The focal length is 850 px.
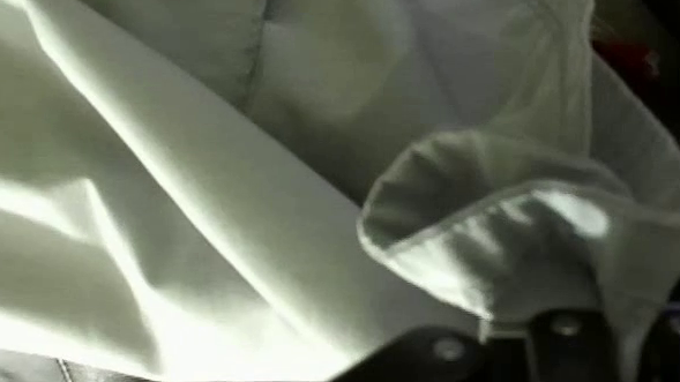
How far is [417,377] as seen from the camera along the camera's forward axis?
112 millimetres

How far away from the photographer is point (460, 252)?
0.146 m

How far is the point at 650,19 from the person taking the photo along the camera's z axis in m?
0.844

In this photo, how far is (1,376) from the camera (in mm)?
1128

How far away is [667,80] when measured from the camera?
33.03 inches

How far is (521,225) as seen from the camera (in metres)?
0.144

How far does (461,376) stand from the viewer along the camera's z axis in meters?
0.117

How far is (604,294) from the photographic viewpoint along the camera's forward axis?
142 mm
